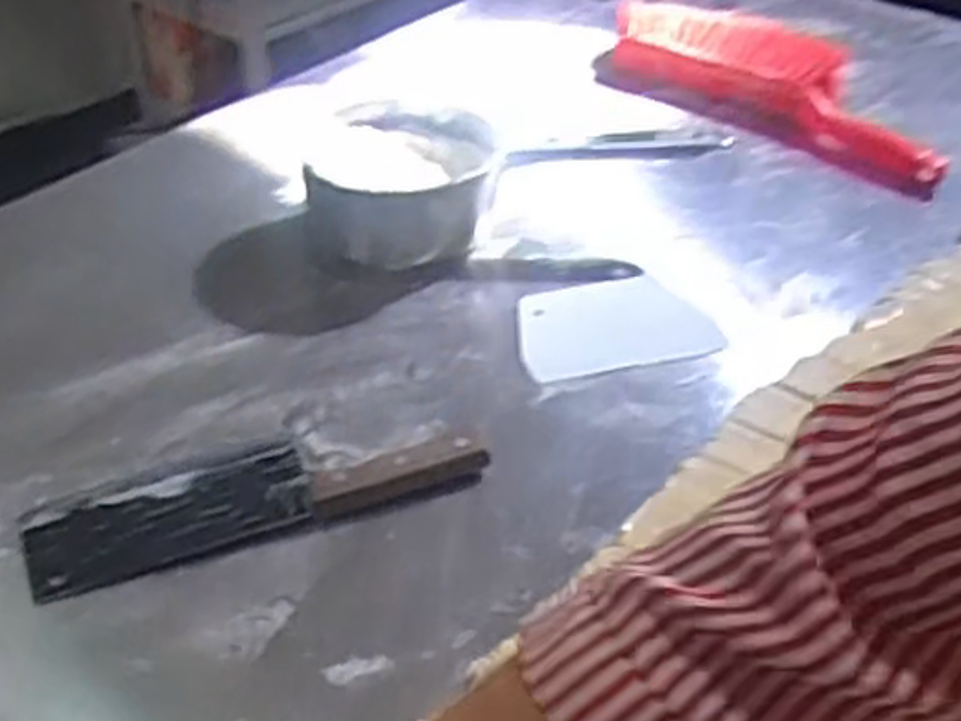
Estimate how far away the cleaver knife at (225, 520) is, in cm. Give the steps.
Edge pixels: (24, 568), (478, 438)
Actual span across the line of sight ≈ 28.8 cm
Apparent span = sqrt((478 - 24)^2 + (568 - 438)^2) = 472 px
Focal length ≈ 1150 px
Depth = focal length * actual span / apparent span = 1150 * 28.8 / 472 = 70.2 cm
